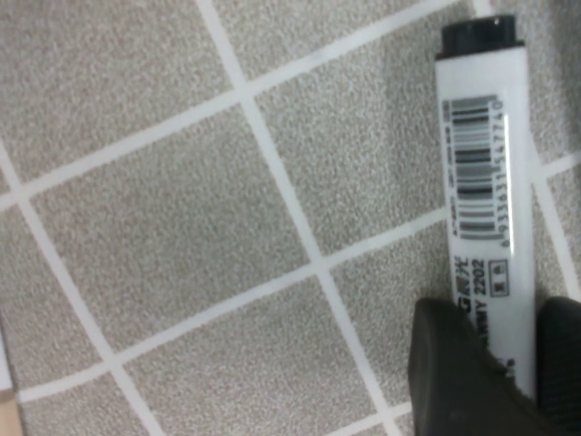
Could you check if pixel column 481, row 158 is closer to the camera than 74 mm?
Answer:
no
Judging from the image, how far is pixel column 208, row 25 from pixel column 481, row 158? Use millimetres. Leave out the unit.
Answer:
57
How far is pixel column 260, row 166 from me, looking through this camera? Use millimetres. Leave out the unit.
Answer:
111
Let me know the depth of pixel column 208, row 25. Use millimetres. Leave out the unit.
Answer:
105
